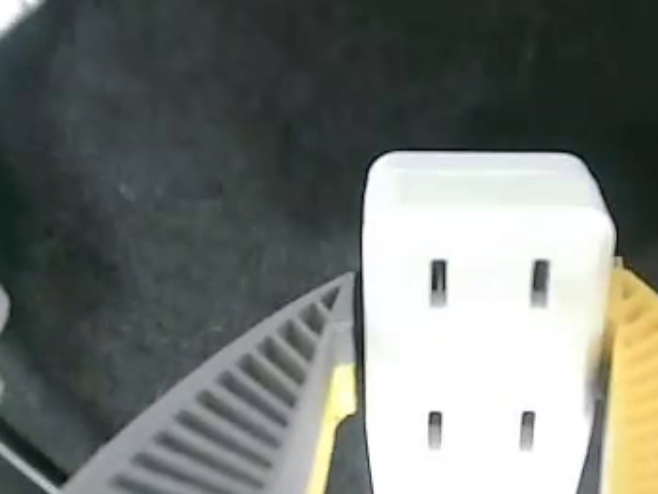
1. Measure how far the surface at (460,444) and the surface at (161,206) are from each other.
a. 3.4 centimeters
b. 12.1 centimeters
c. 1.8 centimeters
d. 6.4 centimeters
d
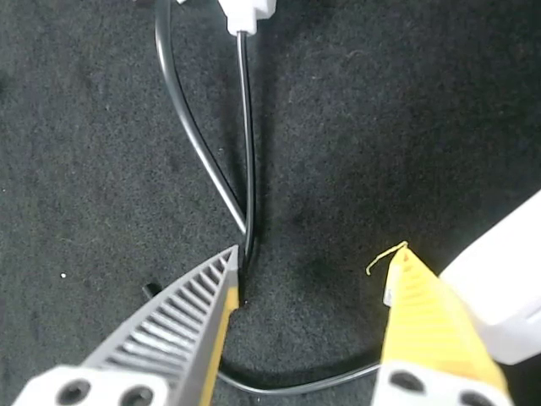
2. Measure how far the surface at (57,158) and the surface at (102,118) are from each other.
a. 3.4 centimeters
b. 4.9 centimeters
a
